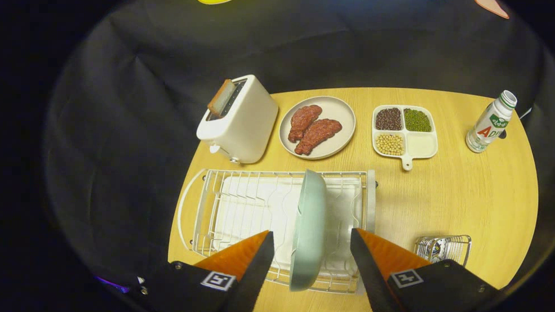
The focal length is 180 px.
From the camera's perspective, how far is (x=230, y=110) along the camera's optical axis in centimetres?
40.9

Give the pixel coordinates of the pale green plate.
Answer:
[309,228]

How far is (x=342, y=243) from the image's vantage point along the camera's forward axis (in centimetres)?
29.3

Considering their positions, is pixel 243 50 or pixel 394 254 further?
pixel 243 50

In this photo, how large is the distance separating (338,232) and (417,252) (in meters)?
0.164

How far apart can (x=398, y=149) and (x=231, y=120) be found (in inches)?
14.64

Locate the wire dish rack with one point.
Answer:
(213,206)

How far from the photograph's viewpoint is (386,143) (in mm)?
355

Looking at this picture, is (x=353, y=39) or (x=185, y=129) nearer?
(x=353, y=39)

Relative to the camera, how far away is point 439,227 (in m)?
0.220

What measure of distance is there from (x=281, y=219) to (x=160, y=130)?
2.562 ft

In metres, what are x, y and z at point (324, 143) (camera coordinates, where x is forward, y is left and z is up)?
(0.438, -0.113, 0.034)

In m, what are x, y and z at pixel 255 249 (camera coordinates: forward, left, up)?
(0.114, 0.019, -0.074)

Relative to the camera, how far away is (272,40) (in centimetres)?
46.0

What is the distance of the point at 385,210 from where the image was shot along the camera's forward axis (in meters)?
0.297

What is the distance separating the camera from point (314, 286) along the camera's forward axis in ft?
0.876

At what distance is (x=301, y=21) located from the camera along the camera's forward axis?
0.376m

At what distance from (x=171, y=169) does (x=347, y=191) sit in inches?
34.02

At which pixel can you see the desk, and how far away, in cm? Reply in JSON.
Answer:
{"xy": [455, 197], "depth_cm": 23.0}

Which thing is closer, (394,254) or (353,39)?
(394,254)
